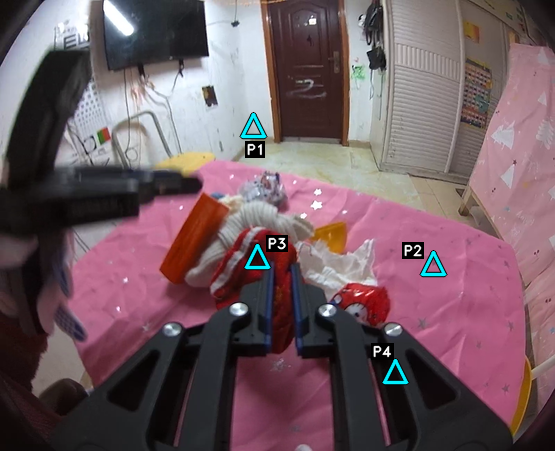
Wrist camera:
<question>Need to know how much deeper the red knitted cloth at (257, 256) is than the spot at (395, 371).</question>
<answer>0.3 feet</answer>
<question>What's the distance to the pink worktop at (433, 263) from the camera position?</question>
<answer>0.6 feet</answer>
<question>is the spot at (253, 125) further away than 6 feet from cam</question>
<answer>yes</answer>
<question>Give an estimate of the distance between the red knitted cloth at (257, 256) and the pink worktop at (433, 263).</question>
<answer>0.6 feet</answer>
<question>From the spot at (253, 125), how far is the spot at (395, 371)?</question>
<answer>8.9 feet</answer>
